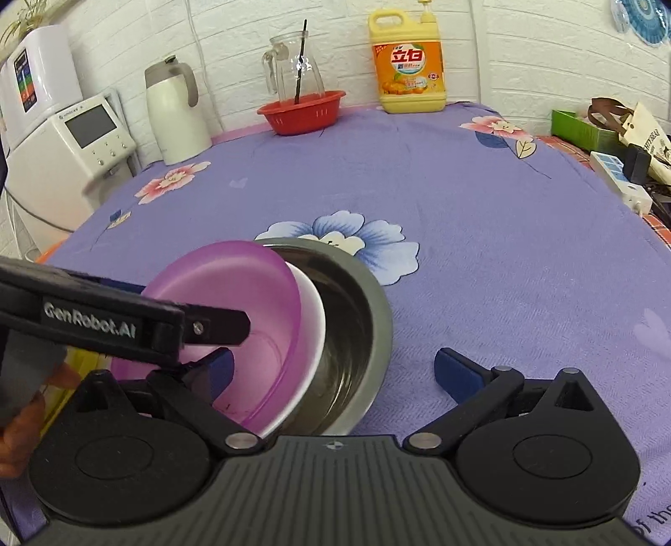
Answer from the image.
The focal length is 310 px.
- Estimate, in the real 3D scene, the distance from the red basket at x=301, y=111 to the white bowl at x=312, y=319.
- approximately 523 mm
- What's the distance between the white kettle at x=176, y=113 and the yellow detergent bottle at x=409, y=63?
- approximately 511 mm
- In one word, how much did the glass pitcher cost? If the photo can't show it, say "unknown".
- Unknown
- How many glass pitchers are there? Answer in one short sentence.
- There is one glass pitcher.
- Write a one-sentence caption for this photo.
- A robot gripper reaches toward nested bowls on a purple floral cloth, with household items along a white brick-patterned wall.
